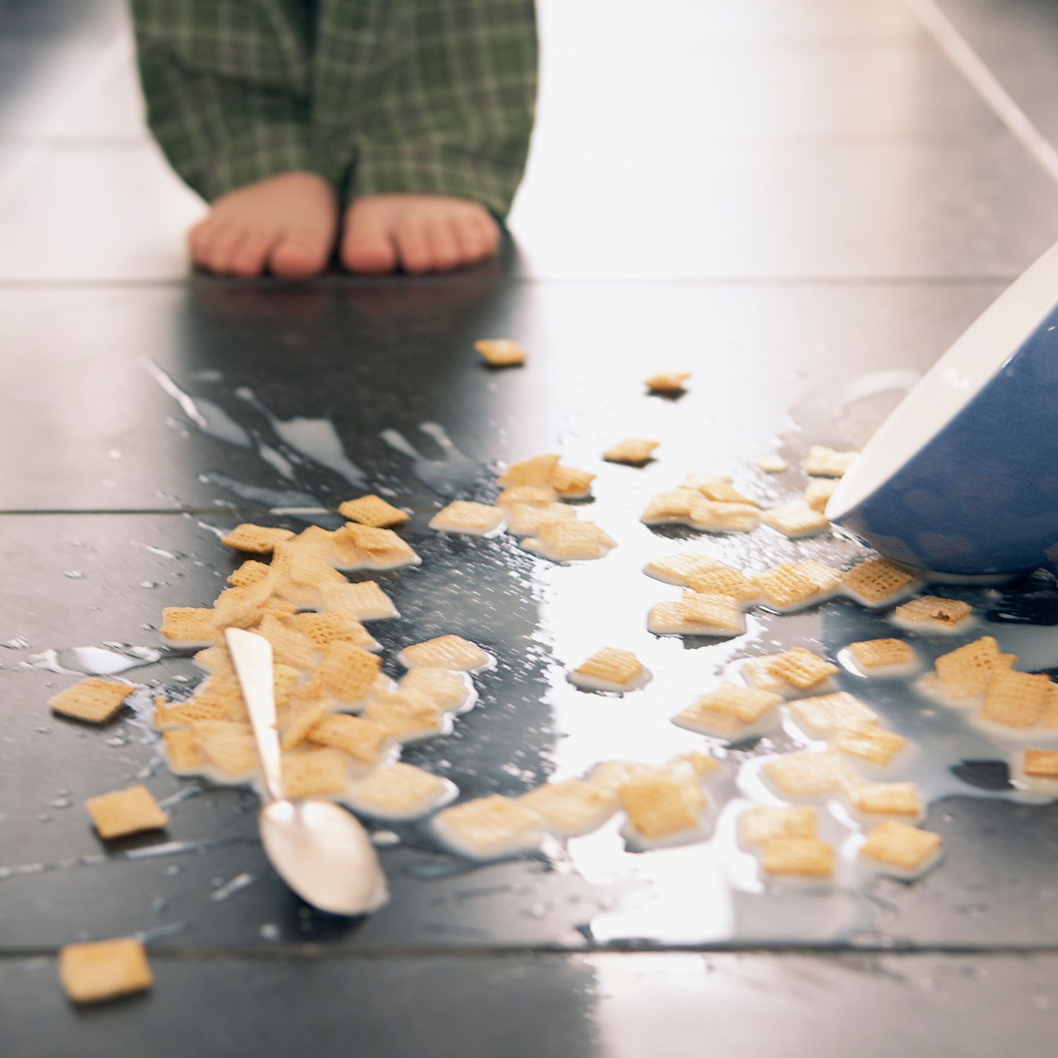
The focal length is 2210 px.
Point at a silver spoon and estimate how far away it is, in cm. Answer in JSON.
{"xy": [309, 821], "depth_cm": 63.3}
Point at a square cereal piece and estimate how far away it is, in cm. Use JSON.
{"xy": [489, 827], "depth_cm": 63.9}
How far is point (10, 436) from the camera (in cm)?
92.0
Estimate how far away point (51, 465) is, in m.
0.887
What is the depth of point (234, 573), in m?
0.785
